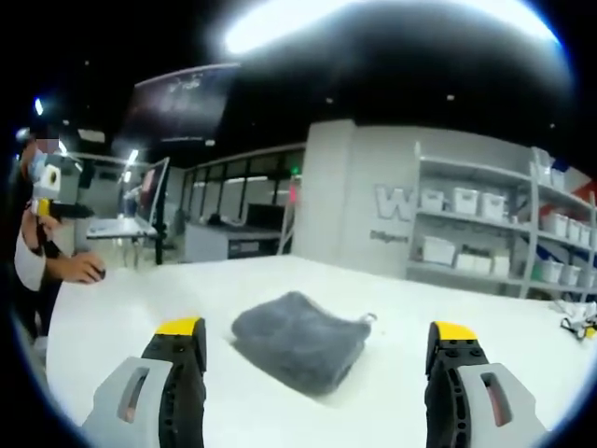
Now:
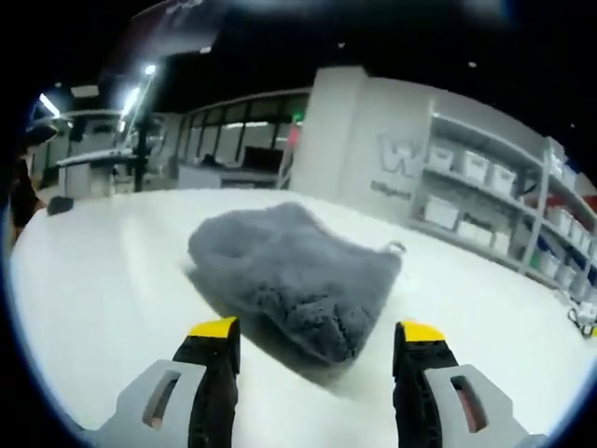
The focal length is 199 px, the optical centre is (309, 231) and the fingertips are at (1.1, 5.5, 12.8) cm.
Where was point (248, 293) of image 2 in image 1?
[274, 357]
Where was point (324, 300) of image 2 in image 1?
[318, 357]
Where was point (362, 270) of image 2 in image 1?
[338, 341]
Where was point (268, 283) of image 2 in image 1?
[286, 351]
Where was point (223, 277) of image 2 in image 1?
[259, 348]
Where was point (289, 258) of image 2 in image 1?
[297, 336]
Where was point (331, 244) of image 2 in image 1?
[321, 324]
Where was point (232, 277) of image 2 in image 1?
[265, 348]
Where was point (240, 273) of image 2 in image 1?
[269, 347]
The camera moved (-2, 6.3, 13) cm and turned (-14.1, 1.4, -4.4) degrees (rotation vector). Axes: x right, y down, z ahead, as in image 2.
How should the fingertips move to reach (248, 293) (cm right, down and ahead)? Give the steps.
In image 1: (274, 357)
Lens distortion: too large to triangulate
Depth ≈ 15.1 cm
Right of the camera ≈ -5.0 cm
Down from the camera ≈ 5.0 cm
From the fingertips = (right, down, depth) - fingertips = (-5.0, 5.0, 15.1) - (1.1, 5.5, 12.8) = (-6.1, -0.5, 2.3) cm
Between the fingers? no
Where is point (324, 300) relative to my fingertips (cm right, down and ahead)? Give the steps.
In image 1: (318, 357)
Lens distortion: too large to triangulate
Depth ≈ 13.4 cm
Right of the camera ≈ 1.0 cm
Down from the camera ≈ 4.8 cm
From the fingertips = (right, down, depth) - fingertips = (1.0, 4.8, 13.4) - (1.1, 5.5, 12.8) = (-0.1, -0.7, 0.6) cm
Between the fingers? maybe
